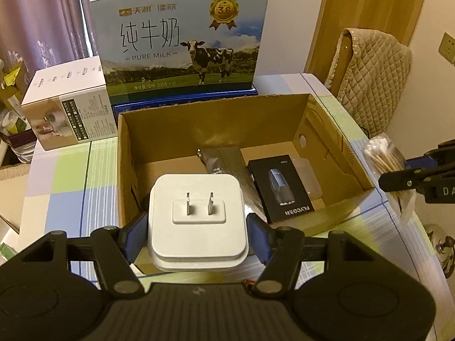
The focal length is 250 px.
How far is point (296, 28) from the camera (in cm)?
67.8
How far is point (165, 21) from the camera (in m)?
0.325
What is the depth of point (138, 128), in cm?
38.3
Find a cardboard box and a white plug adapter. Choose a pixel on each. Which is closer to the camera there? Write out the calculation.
Cardboard box: pixel (66, 106), depth ≈ 40.3 cm
White plug adapter: pixel (197, 215), depth ≈ 13.7 cm
Compare the depths: 13.7 < 40.3
Answer: white plug adapter
